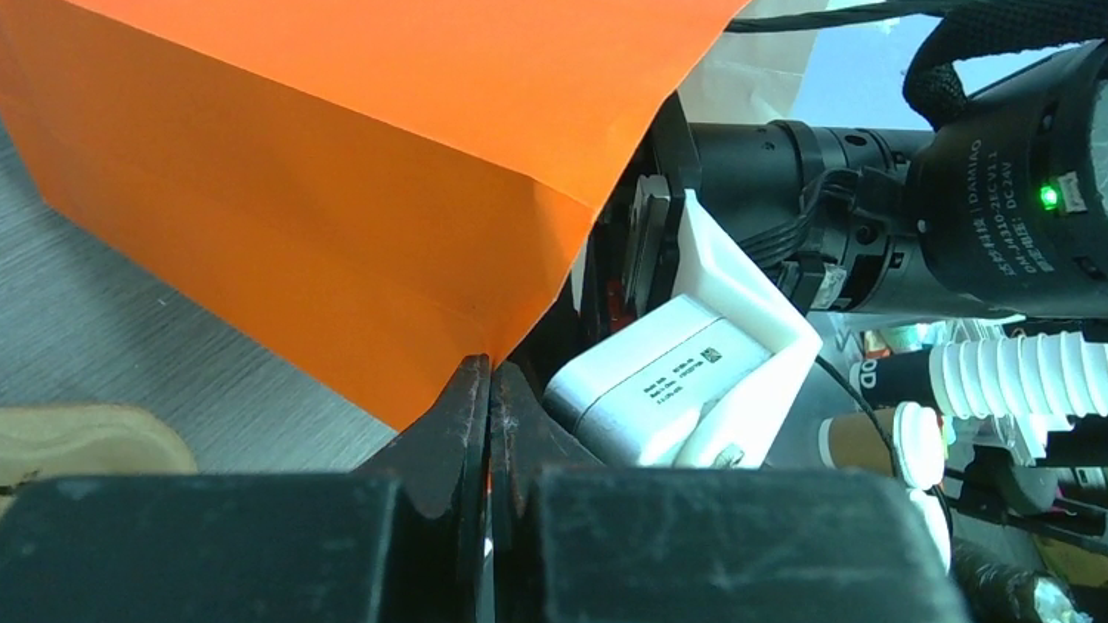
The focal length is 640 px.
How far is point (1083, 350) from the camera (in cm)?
63.1
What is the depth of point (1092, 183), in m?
0.11
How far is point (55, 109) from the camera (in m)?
0.21
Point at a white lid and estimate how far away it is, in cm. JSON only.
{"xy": [918, 431], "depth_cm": 65.8}
